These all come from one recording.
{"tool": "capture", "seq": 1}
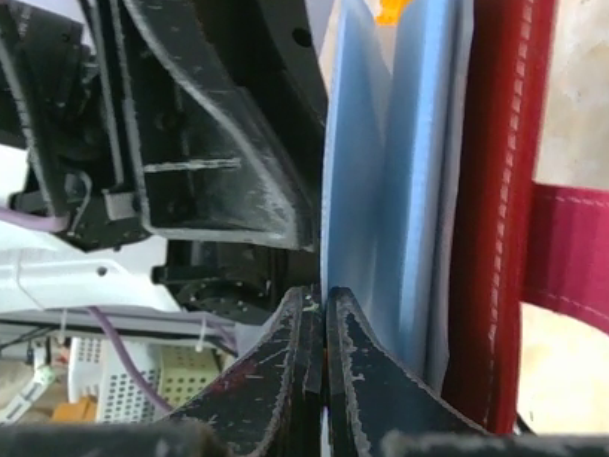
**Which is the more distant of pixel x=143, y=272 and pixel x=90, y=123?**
pixel x=143, y=272

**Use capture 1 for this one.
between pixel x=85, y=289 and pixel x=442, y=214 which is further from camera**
pixel x=85, y=289

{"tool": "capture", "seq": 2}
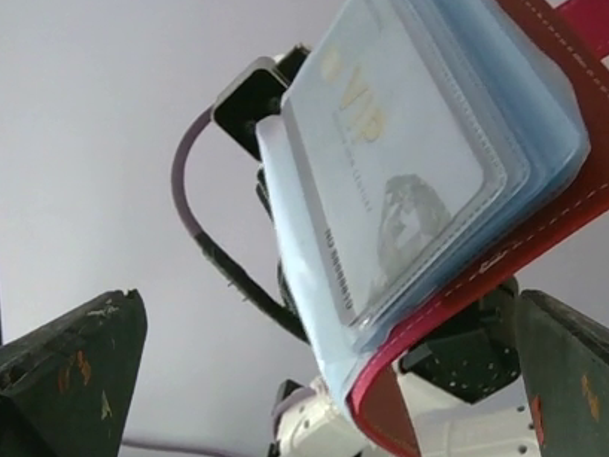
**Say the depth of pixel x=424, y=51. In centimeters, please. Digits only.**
14.8

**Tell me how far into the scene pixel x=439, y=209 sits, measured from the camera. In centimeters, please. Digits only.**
13.4

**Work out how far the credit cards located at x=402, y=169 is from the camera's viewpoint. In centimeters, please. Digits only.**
14.7

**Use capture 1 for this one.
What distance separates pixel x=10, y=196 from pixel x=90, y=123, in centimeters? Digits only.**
10.3

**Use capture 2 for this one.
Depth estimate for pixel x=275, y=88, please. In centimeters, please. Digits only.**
33.1

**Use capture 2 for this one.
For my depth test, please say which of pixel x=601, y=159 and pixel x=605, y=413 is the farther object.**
pixel x=601, y=159

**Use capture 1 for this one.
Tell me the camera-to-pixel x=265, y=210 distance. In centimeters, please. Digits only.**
18.3

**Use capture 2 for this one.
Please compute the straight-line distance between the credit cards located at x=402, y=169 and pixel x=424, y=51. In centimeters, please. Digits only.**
2.8

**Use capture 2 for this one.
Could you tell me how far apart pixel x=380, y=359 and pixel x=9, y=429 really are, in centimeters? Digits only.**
8.3

